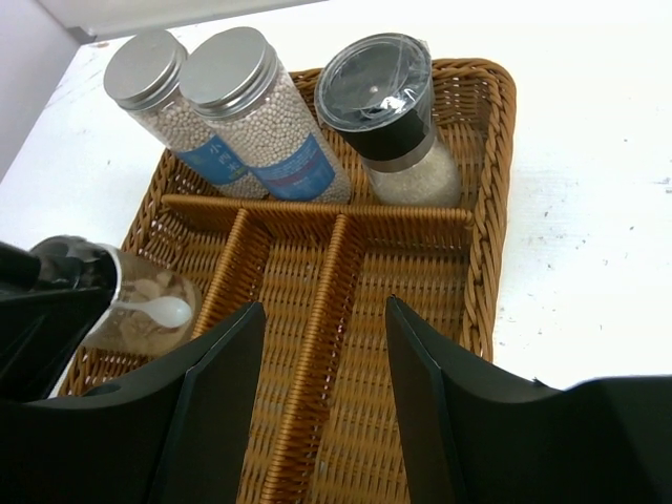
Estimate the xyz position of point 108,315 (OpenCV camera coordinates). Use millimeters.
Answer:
(-143, 37, 256)

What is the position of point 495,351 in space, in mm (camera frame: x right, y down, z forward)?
(104, 63, 271)

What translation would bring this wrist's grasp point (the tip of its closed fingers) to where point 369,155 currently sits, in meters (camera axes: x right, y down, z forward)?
(0.023, -0.076, 0.087)

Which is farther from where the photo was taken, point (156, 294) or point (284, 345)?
point (284, 345)

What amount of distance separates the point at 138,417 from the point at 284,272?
11.26 inches

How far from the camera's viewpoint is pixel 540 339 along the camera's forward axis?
265mm

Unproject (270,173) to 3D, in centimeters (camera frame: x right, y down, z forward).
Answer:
(-4.5, -5.5, 27.9)

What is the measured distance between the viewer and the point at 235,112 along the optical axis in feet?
0.751

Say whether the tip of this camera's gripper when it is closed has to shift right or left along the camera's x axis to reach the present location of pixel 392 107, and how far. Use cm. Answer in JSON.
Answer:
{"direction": "right", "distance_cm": 3.1}

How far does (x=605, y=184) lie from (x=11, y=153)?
79.1cm

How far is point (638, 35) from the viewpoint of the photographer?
32.5 cm

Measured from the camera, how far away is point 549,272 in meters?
0.279

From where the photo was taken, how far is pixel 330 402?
284mm

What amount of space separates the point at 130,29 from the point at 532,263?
26.78 inches

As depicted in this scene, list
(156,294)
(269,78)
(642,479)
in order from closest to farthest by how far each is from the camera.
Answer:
(642,479), (269,78), (156,294)

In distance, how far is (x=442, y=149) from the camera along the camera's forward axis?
0.263 meters

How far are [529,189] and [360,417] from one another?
205 mm

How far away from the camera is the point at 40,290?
0.222 metres

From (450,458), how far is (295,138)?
0.231m

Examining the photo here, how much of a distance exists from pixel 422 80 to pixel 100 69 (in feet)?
1.951

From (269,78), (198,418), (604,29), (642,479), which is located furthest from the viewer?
(604,29)

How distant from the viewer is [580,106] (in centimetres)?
31.9

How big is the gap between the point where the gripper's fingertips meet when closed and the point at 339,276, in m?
0.134

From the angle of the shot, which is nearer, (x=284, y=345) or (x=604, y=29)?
(x=284, y=345)

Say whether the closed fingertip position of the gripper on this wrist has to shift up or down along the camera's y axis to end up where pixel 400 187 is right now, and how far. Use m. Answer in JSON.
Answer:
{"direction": "up", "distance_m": 0.063}

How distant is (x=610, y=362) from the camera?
0.247 m

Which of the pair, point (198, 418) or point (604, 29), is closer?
point (198, 418)
